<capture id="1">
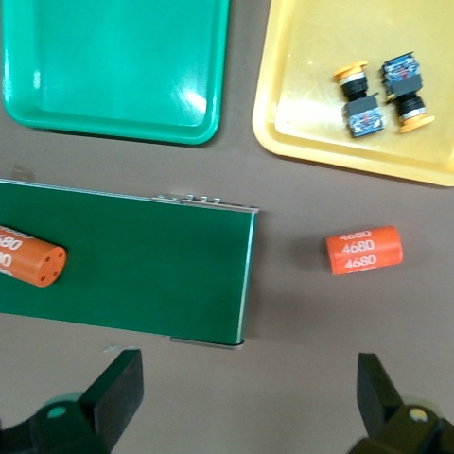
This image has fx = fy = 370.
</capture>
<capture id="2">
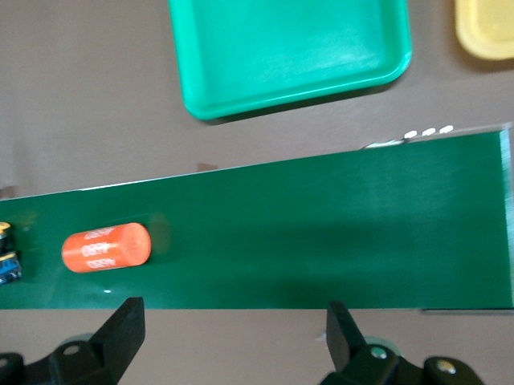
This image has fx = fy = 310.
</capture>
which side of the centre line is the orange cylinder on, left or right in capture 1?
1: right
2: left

2: left

